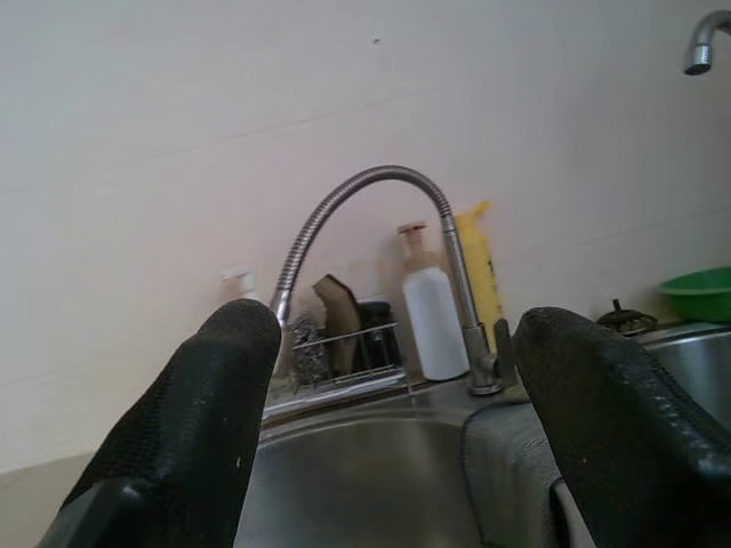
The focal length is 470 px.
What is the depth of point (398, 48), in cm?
59.8
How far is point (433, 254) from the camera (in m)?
0.56
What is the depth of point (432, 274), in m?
0.54
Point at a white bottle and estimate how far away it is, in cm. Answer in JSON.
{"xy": [427, 290], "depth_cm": 54.1}
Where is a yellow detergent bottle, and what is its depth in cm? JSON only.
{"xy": [475, 246], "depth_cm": 56.6}
